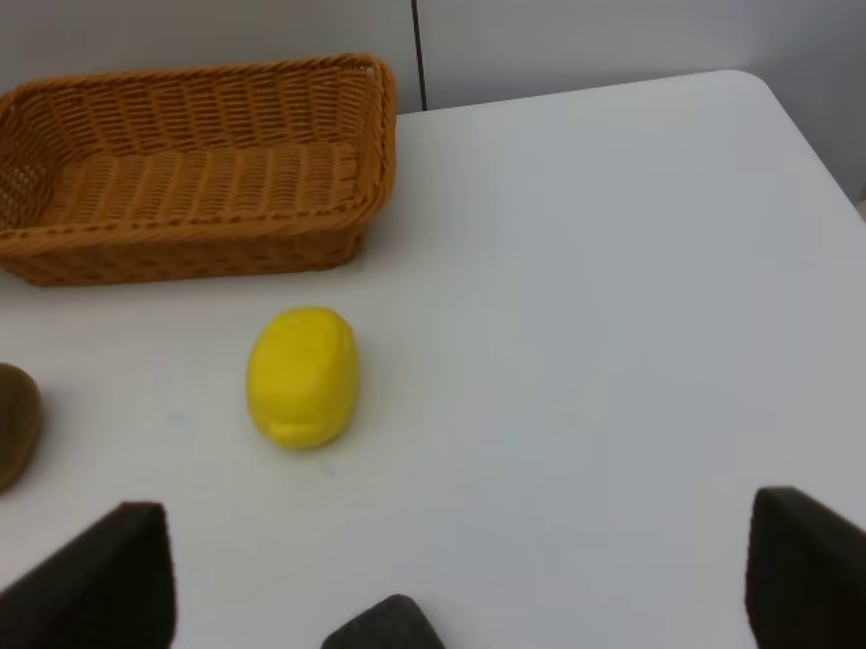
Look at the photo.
Depth-wise, along the approach, the lemon lies in front of the fingers by 11 inches.
To bring the tool in line with the lemon, nudge it left.
